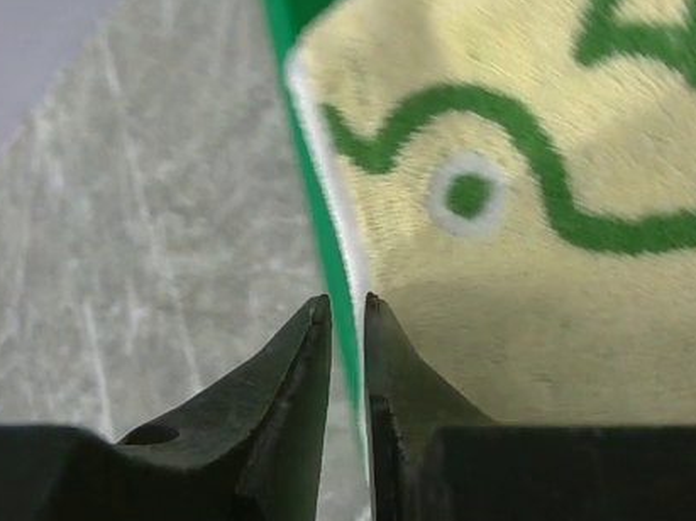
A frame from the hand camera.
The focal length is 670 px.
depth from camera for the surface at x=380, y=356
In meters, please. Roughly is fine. roughly 0.11 m
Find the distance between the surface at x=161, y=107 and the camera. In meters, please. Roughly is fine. roughly 0.37 m
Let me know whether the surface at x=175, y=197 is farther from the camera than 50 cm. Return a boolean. false
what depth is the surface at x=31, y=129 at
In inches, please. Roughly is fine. roughly 20 in
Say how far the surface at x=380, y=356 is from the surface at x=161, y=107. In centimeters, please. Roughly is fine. roughly 30 cm
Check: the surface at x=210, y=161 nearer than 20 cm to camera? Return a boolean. false
